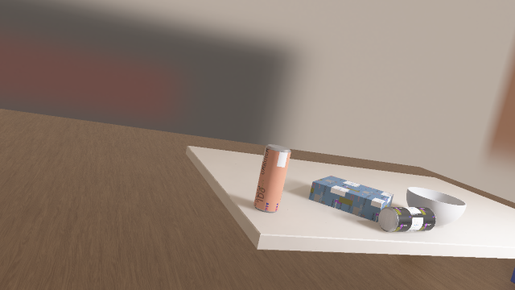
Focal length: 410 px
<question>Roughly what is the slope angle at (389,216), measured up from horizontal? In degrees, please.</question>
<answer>approximately 89 degrees</answer>
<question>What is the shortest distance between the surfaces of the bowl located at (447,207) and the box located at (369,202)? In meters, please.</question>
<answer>approximately 0.03 m</answer>
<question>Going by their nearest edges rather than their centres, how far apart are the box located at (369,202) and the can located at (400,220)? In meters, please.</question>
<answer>approximately 0.02 m</answer>
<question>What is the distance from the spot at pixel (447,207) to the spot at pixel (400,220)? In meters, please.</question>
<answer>approximately 0.16 m</answer>
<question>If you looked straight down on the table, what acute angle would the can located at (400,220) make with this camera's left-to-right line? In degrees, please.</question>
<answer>approximately 30 degrees</answer>
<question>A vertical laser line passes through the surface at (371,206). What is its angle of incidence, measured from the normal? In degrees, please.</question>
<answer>approximately 90 degrees</answer>
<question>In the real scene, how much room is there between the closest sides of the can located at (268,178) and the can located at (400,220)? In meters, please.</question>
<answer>approximately 0.22 m</answer>
